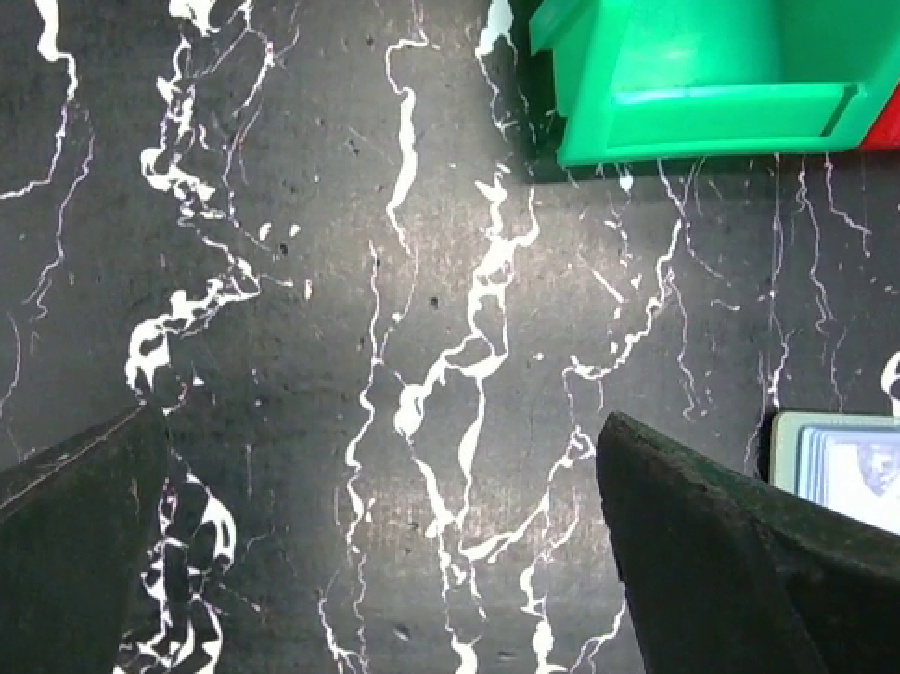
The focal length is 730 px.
Query: Would the hand remain short of the green bin at (707, 28) following a 10cm forward move along its axis?
a) No
b) Yes
Result: b
Query: Checking alignment with the green bin at (707, 28): does the arm go left or right?
a) right
b) left
Result: a
